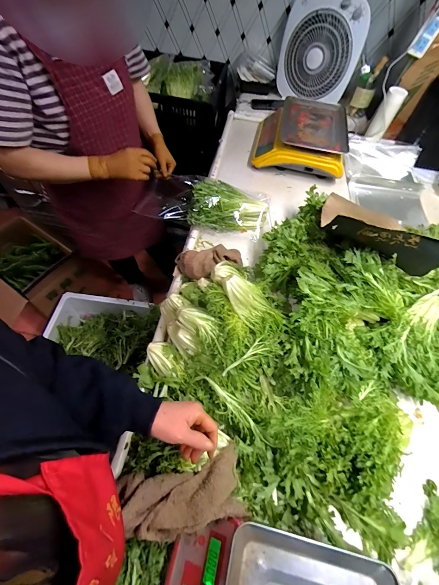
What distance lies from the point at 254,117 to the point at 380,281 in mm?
942

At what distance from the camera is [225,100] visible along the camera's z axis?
1.322m

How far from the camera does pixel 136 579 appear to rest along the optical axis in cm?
42.1

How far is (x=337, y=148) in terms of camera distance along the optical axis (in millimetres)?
900

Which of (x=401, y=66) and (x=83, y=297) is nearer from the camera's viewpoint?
(x=401, y=66)

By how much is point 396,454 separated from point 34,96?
106.7 cm

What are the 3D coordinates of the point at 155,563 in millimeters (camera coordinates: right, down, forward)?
(-105, 444, 433)

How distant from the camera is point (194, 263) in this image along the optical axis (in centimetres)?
66.9

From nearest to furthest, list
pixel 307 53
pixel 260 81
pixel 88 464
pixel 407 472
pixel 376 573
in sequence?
pixel 88 464 < pixel 376 573 < pixel 407 472 < pixel 307 53 < pixel 260 81

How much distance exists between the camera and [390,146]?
1.038m

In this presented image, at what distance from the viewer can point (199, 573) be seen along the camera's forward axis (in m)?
0.408

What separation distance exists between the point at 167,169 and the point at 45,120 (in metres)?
0.344

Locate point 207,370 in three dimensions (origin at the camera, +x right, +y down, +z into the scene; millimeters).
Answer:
(-26, 163, 556)

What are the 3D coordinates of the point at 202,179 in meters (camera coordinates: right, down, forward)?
(-0.053, -0.347, 0.809)

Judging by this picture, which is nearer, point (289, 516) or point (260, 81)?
point (289, 516)

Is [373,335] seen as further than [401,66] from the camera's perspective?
No

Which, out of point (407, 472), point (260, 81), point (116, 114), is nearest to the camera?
point (407, 472)

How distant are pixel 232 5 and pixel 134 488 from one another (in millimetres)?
1669

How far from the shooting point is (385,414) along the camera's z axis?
0.517 metres

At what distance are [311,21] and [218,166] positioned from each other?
0.682 m

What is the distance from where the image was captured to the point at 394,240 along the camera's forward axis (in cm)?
54.8

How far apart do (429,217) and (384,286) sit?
537mm

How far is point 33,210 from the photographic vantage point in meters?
1.595
